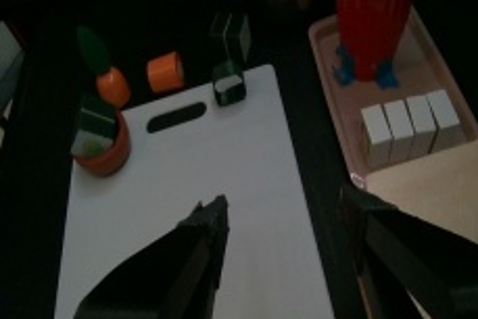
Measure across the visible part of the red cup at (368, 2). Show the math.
Real size ≈ 7.8 cm
Edge pixels: (337, 2), (412, 2)
Size in the image = 412 - 337 = 75 px
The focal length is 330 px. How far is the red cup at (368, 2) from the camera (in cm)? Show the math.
Distance = focal length × real size / size in the image = 330 × 7.8 / 75 = 34.3 cm
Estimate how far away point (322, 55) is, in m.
0.452
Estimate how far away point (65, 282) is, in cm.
34.6
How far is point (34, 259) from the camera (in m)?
0.365
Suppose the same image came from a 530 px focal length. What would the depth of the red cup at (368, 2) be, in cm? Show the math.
Distance = focal length × real size / size in the image = 530 × 7.8 / 75 = 55.1 cm
